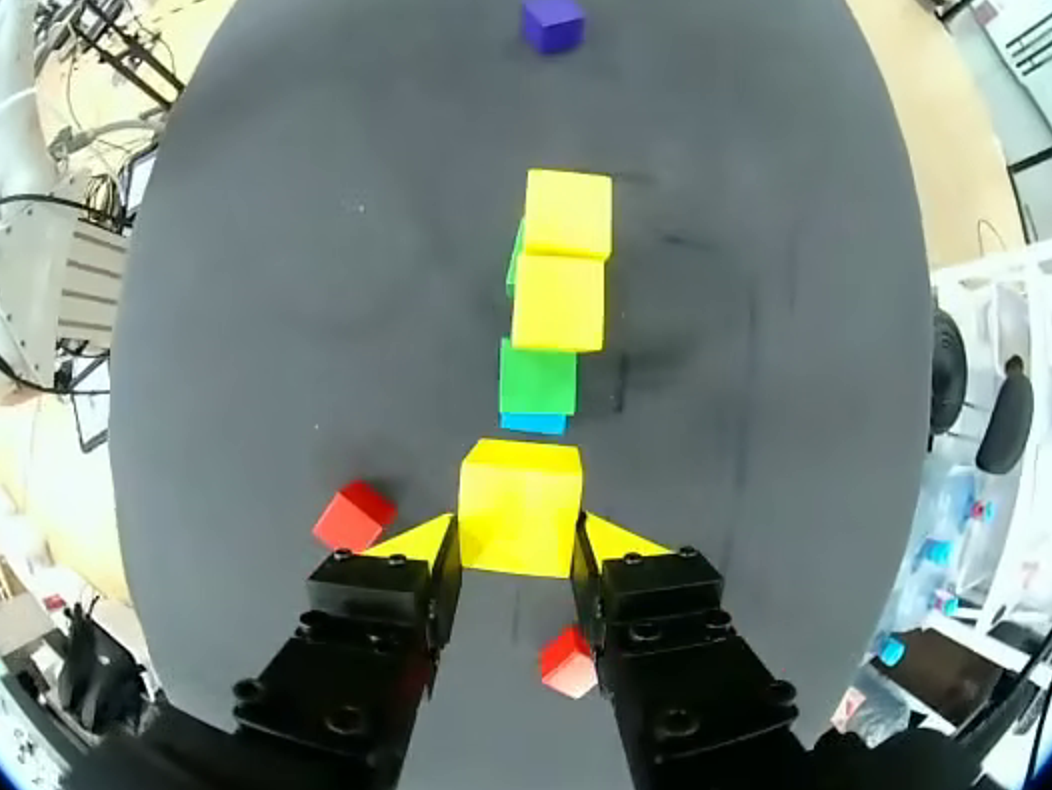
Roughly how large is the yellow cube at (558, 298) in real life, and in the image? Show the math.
Real span ~ 3.1 cm
Edge pixels: (556, 348), (561, 256)
Apparent span = sqrt((561 - 556)**2 + (348 - 256)**2) = 92 px
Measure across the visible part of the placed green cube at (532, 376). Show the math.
Real span ~ 2.9 cm
Edge pixels: (501, 375), (575, 378)
Apparent span = sqrt((575 - 501)**2 + (378 - 375)**2) = 74 px
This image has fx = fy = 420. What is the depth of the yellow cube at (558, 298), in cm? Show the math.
Depth = focal length * real span / apparent span = 420 * 3.1 / 92 = 14.2 cm
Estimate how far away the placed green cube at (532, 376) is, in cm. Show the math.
Depth = focal length * real span / apparent span = 420 * 2.9 / 74 = 16.5 cm
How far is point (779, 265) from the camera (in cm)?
23.3
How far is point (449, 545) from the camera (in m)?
0.092
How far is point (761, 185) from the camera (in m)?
0.234
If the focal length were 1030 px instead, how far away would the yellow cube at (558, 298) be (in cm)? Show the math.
Depth = focal length * real span / apparent span = 1030 * 3.1 / 92 = 34.7 cm
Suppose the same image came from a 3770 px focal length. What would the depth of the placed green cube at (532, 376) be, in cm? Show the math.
Depth = focal length * real span / apparent span = 3770 * 2.9 / 74 = 147.7 cm
